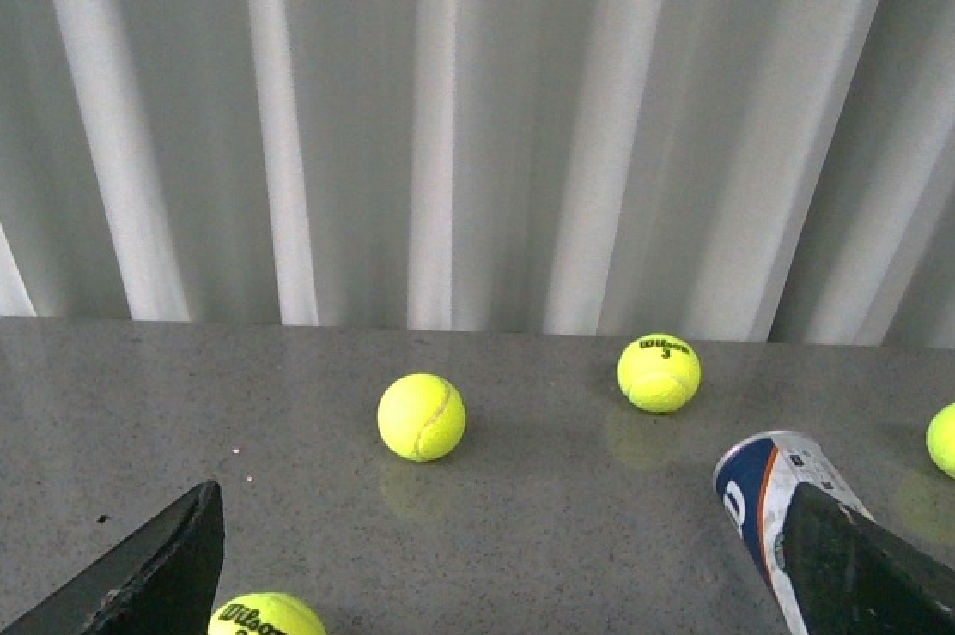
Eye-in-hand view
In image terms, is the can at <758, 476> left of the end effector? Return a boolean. False
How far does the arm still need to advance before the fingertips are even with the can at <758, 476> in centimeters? 23.4 centimeters.
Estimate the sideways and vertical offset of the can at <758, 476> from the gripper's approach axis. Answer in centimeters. 17.9 centimeters to the right; 18.4 centimeters down.
